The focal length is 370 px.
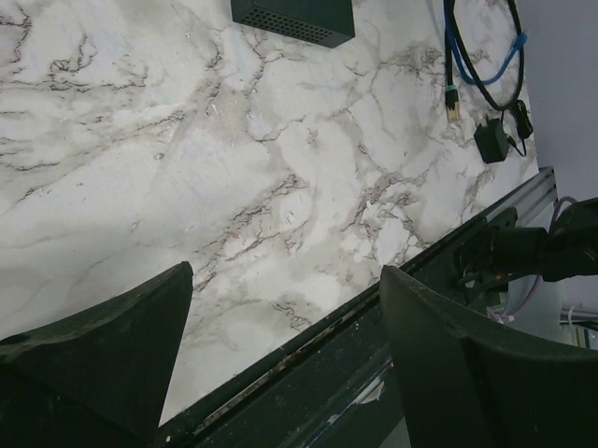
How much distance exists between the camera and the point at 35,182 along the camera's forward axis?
0.174 metres

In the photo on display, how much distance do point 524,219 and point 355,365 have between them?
44.1cm

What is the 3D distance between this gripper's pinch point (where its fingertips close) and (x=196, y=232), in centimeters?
9.9

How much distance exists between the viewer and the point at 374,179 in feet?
1.130

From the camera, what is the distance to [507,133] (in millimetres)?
567

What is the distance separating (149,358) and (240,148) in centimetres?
17.1

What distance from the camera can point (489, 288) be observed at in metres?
0.487

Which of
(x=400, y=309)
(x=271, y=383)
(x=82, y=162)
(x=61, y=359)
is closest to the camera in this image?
(x=61, y=359)

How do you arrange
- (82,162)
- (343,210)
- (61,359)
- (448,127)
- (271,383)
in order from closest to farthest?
(61,359), (82,162), (271,383), (343,210), (448,127)

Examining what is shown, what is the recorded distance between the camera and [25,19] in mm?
173

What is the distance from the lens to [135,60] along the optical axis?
0.205 metres

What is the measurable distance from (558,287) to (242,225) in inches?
28.35

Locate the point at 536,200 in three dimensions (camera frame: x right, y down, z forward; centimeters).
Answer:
(41.5, -5.0, 63.9)

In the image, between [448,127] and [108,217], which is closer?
[108,217]

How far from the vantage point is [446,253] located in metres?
0.430

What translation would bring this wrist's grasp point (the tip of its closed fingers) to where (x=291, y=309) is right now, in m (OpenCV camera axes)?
(-0.001, 0.042, 0.128)

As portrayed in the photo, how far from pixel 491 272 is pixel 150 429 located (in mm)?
475

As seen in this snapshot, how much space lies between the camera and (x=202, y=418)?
231 millimetres

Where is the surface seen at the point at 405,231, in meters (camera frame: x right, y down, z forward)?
(0.107, 0.004, 0.377)

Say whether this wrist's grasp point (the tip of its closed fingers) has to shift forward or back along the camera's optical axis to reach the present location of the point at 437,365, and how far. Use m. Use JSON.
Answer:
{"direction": "back", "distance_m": 0.063}

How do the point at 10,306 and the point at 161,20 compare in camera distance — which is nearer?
the point at 10,306

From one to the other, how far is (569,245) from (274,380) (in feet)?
1.180

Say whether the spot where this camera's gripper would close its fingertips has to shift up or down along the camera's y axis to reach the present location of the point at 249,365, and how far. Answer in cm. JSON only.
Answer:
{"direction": "down", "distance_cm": 7.6}

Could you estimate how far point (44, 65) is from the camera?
0.581 ft

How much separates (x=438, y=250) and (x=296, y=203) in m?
0.219

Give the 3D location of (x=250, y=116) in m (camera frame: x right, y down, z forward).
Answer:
(-0.035, -0.079, 0.256)

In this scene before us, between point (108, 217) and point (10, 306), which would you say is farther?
point (108, 217)
